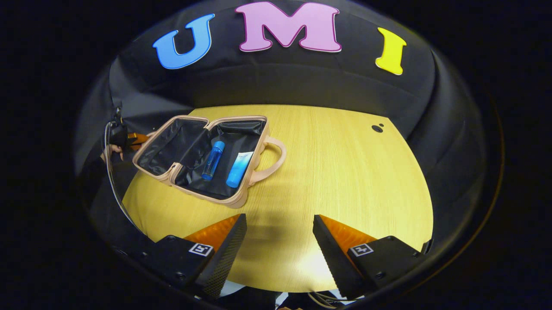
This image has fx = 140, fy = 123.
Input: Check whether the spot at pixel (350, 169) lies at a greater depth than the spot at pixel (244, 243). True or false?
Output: true
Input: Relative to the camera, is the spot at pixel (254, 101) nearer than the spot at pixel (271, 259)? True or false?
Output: false
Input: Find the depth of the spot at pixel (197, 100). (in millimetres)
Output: 592 millimeters
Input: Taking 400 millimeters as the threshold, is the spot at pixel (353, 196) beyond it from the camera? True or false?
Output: false
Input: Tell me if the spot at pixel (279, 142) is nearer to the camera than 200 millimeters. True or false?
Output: false
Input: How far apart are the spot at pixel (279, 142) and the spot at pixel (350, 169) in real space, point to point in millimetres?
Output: 227 millimeters
